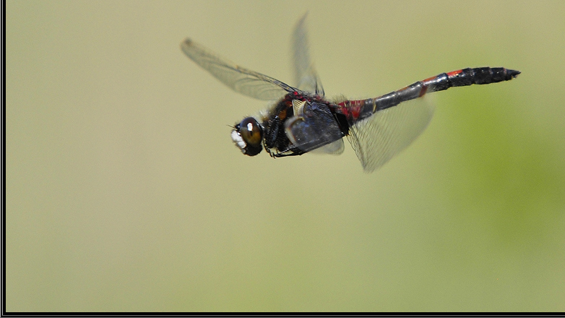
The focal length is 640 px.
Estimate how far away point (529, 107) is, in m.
0.113
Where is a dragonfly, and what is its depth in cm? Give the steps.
Location: (331, 115)
Endpoints: (183, 52), (516, 75)
Apparent size = √((516 − 183)² + (75 − 52)²) = 334 px
Physical size ≈ 4.1 cm
Distance from the camera = focal length × physical size ÷ apparent size = 640 × 4.1 ÷ 334 = 7.9 cm
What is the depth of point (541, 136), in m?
0.111
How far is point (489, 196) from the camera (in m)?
0.107
